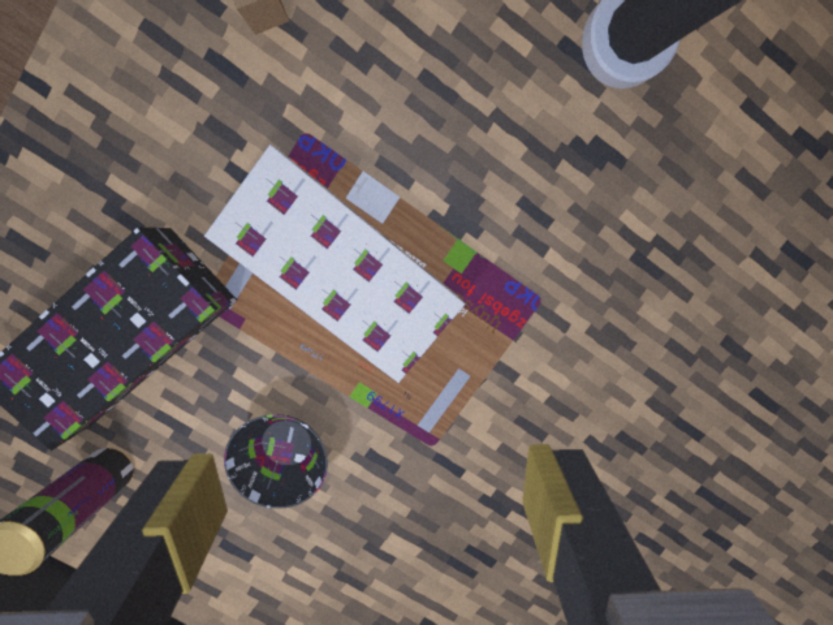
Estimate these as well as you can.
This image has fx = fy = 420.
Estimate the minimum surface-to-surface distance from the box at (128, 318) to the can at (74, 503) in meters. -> 0.03 m
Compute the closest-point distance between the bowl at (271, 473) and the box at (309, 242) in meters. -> 0.10 m
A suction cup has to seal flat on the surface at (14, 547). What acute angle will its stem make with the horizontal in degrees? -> 90 degrees
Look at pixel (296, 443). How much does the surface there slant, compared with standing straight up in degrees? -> 90 degrees
